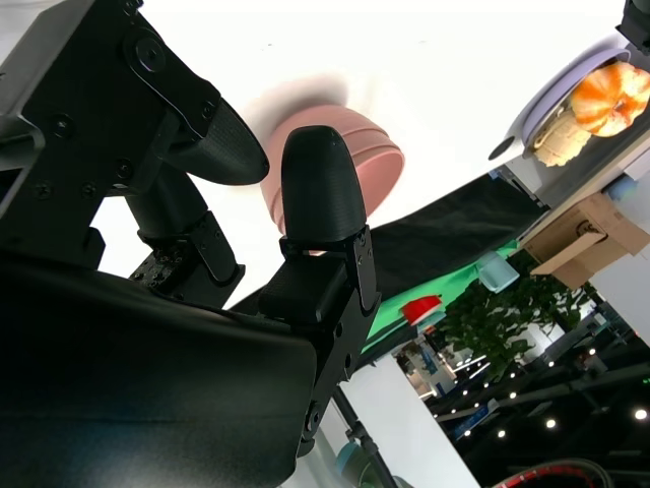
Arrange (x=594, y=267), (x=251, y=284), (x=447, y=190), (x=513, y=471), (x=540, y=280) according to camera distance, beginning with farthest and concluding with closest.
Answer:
1. (x=513, y=471)
2. (x=540, y=280)
3. (x=594, y=267)
4. (x=447, y=190)
5. (x=251, y=284)

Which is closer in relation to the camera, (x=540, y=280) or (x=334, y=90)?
(x=334, y=90)

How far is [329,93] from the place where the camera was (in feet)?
1.112

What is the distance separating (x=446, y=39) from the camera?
1.226ft

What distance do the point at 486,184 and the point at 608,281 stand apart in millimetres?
1603

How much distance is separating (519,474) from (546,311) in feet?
8.612

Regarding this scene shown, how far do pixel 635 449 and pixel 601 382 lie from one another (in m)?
0.902

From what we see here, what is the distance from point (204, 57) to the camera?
0.798 ft

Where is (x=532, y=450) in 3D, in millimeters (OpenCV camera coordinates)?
(2703, 2690, 5222)

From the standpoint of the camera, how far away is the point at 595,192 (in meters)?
1.805

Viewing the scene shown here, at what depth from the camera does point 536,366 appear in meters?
5.430

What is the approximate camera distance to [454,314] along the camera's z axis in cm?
380.8

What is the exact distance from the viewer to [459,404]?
5672mm

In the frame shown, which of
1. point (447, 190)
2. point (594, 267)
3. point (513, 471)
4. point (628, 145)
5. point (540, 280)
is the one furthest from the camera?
point (513, 471)

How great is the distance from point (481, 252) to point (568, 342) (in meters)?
5.347

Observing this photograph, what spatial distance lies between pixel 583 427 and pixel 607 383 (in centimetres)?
62.8

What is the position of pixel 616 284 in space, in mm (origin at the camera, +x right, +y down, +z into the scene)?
(1544, 199, 2114)

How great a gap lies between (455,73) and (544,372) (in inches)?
237.01

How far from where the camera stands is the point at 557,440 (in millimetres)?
5126

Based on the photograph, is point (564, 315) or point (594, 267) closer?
point (594, 267)

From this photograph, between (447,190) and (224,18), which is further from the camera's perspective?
(447,190)

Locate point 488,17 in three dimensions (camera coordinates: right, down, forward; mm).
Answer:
(155, -221, 383)

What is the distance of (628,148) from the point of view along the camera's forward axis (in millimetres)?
1489
